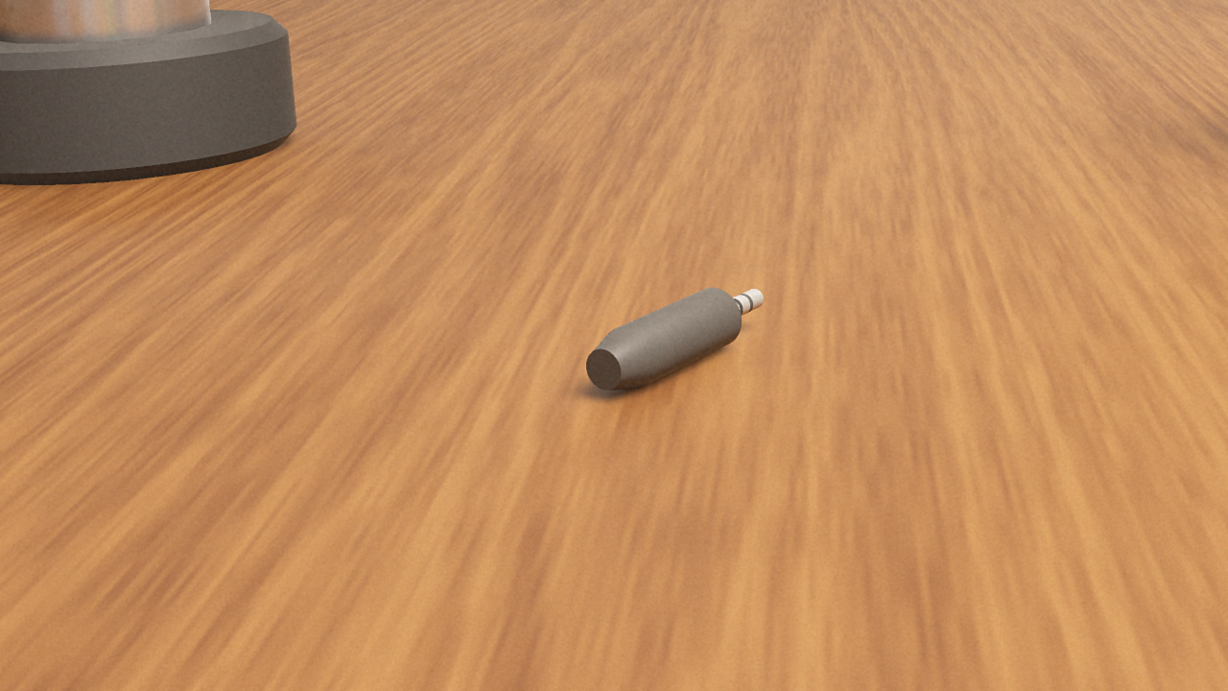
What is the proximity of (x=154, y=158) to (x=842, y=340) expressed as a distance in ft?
0.795

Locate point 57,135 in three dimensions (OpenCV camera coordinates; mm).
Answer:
(-145, -55, 502)

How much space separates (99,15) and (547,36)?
0.275 metres

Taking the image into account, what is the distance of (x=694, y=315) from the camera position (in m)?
0.320

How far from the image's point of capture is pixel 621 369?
30.4cm

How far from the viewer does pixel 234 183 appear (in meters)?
0.500

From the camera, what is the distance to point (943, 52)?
2.194ft

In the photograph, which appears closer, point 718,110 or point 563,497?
point 563,497

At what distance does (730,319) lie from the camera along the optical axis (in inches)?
12.87

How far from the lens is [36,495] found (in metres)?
0.278

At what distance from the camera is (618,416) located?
11.78 inches

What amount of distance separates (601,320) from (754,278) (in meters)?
0.039

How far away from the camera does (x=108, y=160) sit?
0.505 m

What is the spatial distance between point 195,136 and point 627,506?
28.6 centimetres

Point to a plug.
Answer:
(669, 339)

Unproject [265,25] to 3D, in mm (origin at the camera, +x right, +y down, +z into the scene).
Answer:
(-97, -89, 538)

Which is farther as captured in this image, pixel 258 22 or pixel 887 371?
pixel 258 22
